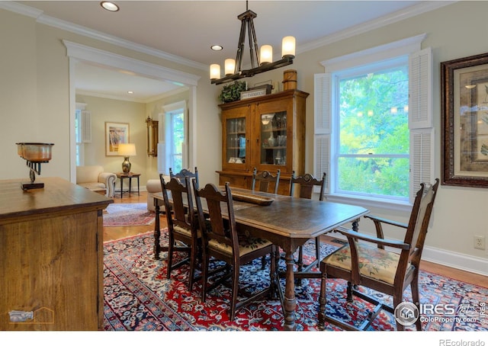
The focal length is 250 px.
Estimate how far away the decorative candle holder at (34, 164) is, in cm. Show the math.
Edges: (34, 142), (34, 189)
True size ≈ 28.3 cm
Size in pixels = 189 - 142 = 47 px
Distance from the camera = focal length * true size / size in pixels = 250 * 28.3 / 47 = 150.5 cm
